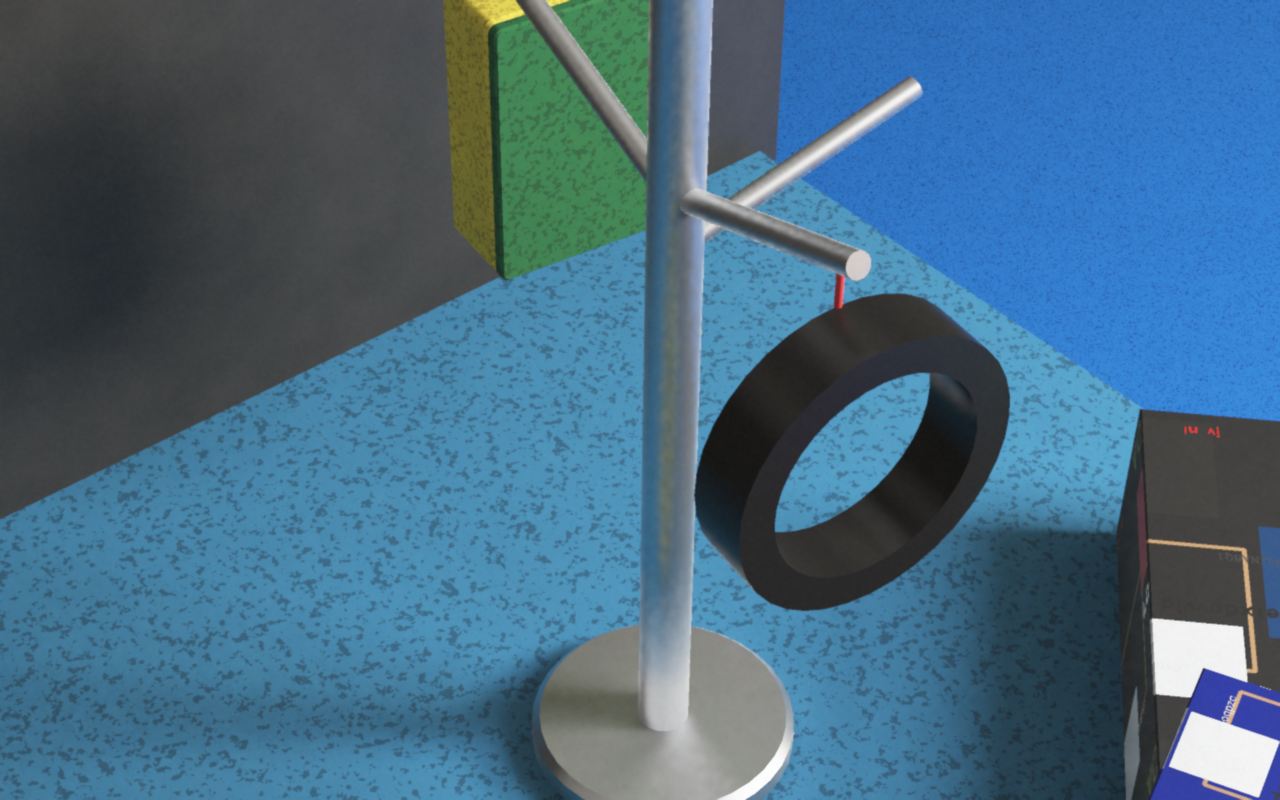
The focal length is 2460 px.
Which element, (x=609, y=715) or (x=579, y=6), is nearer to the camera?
(x=579, y=6)

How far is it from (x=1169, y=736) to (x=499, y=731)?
0.26m

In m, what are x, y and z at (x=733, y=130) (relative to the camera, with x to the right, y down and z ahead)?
(0.047, -0.136, 1.242)

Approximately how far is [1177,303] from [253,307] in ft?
4.21

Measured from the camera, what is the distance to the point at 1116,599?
1.02 m

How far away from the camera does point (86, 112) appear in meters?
0.97

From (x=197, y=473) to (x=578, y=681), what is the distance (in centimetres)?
21.6

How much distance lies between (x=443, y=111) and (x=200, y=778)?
0.33 m

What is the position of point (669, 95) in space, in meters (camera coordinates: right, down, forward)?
(0.009, -0.094, 0.756)

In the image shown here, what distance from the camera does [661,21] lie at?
74.1 centimetres

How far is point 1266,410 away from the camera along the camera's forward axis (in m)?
2.08

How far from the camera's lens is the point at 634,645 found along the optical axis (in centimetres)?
98.0

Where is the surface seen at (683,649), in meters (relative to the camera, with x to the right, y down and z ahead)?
(0.016, 0.093, 0.920)

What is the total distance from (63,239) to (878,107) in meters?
0.36

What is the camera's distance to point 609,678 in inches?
38.04

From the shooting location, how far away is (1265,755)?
761mm

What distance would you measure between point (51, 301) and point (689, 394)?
0.31 metres

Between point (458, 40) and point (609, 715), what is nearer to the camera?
point (458, 40)

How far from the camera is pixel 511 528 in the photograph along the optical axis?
41.35 inches

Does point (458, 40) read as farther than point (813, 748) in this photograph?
No

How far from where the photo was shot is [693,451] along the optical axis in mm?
858
